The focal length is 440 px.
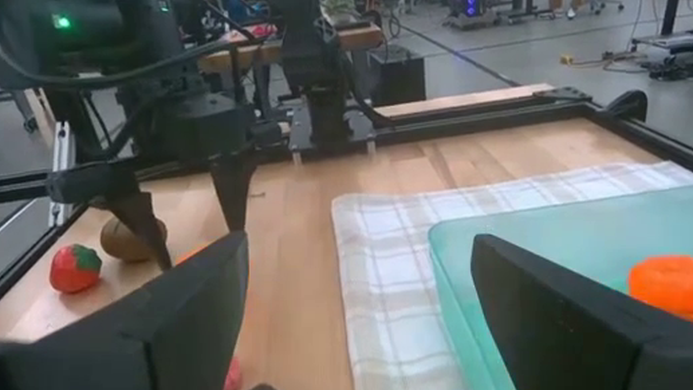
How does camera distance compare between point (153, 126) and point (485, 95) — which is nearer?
point (153, 126)

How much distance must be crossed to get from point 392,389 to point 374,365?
2.0cm

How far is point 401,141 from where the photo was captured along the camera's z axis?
63.1cm

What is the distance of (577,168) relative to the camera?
504 mm

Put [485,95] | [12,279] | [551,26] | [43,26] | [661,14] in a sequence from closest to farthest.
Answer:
[43,26] < [12,279] < [485,95] < [661,14] < [551,26]

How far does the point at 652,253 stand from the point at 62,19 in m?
0.434

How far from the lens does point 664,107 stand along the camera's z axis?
9.308 feet

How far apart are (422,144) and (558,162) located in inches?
6.93

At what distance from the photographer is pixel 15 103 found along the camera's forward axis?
3.619 m

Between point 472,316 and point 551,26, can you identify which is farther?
point 551,26

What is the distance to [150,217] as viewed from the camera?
0.323m

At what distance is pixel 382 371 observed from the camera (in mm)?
283

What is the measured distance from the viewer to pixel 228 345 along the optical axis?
0.089 meters

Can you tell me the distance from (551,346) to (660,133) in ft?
1.829

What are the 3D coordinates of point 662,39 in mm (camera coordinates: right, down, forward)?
(2506, -1236, 3510)

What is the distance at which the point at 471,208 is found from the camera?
44.8 cm

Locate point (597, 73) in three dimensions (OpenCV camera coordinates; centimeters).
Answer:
(195.4, -95.5, 344.4)

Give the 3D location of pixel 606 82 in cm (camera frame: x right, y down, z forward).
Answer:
(189.5, -82.4, 322.4)

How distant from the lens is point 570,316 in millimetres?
74

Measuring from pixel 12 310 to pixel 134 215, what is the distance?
200mm

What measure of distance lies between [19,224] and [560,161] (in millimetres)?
2892

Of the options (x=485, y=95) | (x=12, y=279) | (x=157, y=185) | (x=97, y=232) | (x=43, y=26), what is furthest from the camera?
(x=485, y=95)

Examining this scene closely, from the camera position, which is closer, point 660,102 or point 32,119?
point 660,102
